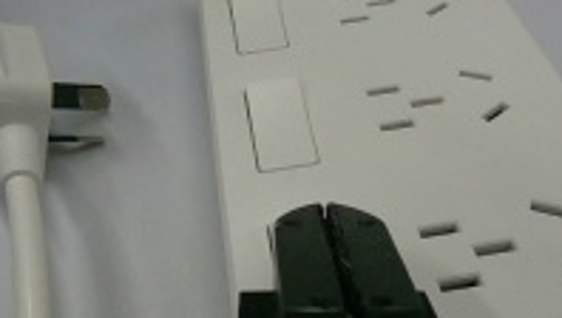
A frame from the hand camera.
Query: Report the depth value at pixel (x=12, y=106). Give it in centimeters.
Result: 15.2 cm.
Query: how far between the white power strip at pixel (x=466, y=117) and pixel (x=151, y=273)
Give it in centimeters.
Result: 8.3 cm.
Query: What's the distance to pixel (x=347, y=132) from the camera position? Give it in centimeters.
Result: 14.3 cm.
